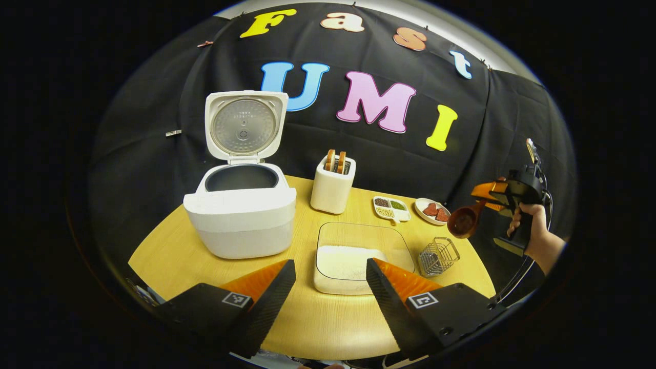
[request] Nearer to camera: the surface at 204,272, or the surface at 286,118?
[reply] surface at 204,272
[request] depth of the surface at 437,172
Answer in cm.
[reply] 81.3
[request] Estimate the camera's range to the surface at 296,240. Answer in cm.
[reply] 43.5
[request] Which is nearer in depth, the surface at 288,73 or the surface at 201,141?
[reply] surface at 288,73
